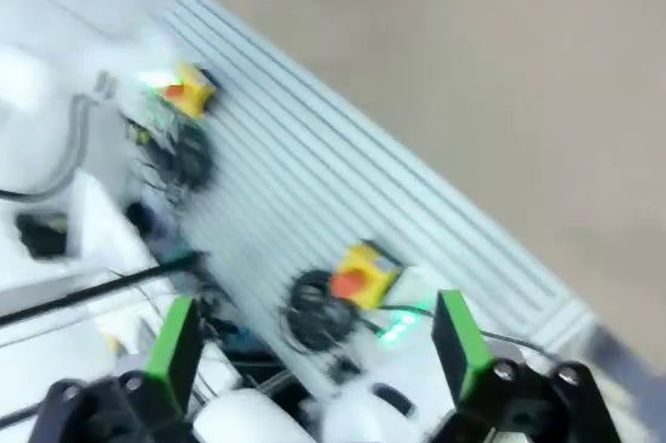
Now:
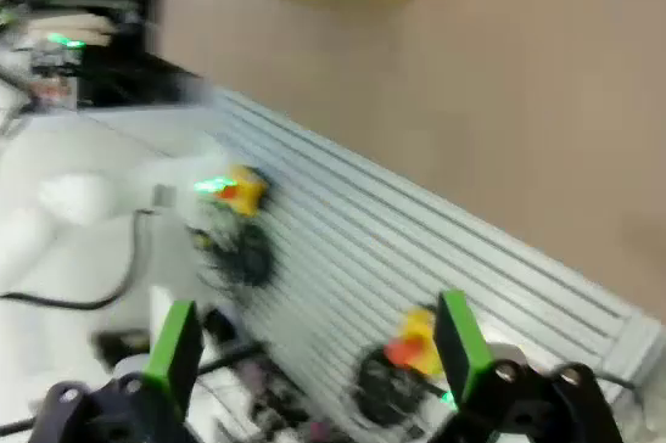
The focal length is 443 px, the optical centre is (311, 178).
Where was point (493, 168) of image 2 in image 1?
[472, 138]
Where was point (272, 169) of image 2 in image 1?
[220, 72]
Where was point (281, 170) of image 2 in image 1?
[230, 76]
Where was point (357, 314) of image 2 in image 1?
[291, 234]
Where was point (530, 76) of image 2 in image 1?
[531, 64]
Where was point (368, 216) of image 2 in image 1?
[320, 142]
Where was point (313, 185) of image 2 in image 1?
[267, 100]
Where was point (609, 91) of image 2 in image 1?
[601, 103]
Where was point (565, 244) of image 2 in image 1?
[524, 224]
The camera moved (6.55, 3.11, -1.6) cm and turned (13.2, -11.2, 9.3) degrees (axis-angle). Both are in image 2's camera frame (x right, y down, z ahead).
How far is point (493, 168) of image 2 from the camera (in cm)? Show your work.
In image 1: (472, 138)
Lens distortion: too large to triangulate
Estimated depth ≈ 40.7 cm
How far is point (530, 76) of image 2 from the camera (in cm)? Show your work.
In image 1: (531, 64)
Lens distortion: too large to triangulate
Estimated depth ≈ 36.3 cm
